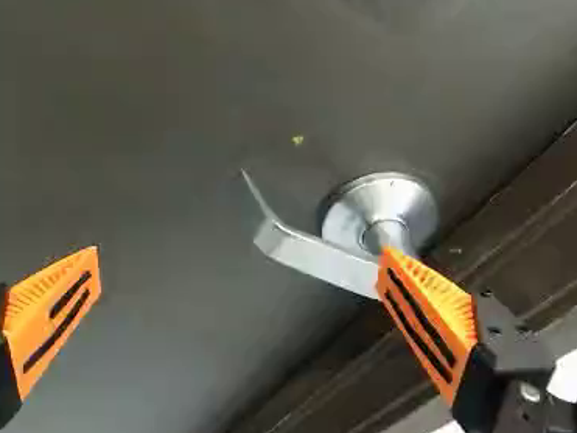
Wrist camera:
### What's the camera's distance to the spot at [266, 162] (centimetres)? Roughly is fine. Use a full sentence.
The spot at [266, 162] appears at a camera distance of 28 cm.

### Need the farther of the spot at [336, 430] and the door handle located at [319, 257] from the camera. Use a full sentence. (Use "none" if it's out of view.)
When the spot at [336, 430] and the door handle located at [319, 257] are compared by camera distance, the farther is the spot at [336, 430].

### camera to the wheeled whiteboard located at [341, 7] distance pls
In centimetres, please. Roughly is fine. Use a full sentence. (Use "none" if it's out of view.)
none

